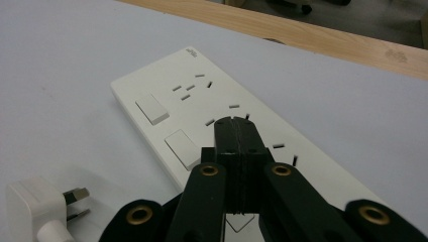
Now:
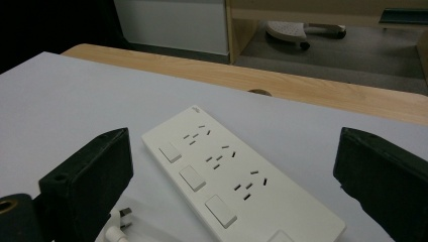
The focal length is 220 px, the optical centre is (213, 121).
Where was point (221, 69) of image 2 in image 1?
[223, 10]
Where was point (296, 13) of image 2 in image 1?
out of view
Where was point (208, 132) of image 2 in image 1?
[209, 84]
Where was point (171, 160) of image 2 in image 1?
[153, 121]
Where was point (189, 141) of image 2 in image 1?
[180, 95]
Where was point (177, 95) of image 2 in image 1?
[165, 35]
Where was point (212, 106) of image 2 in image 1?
[212, 53]
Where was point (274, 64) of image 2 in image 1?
hidden
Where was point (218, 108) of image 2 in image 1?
[221, 56]
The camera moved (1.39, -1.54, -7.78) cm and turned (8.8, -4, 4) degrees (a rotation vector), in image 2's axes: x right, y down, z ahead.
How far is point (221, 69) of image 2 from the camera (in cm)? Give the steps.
In image 1: (223, 10)
Lens distortion: small
With the camera's turn undone = (223, 10) rotated by (-8.8, 4, -4) degrees = (231, 48)
Shift in y = 48 - 69 = -21 px
Pixels from centre = 48 - 121 = -73 px
Depth = (focal length · move down - pixels from centre · move ahead) / shift = (220 · (-1.54) - (-73) · (-7.78)) / (-21) = (-338.8 - 567.94) / (-21) = -906.74 / (-21) = 43.2 cm
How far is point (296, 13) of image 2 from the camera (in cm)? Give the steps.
In image 1: out of view, so can't triangulate
Estimated depth ≈ 121.9 cm
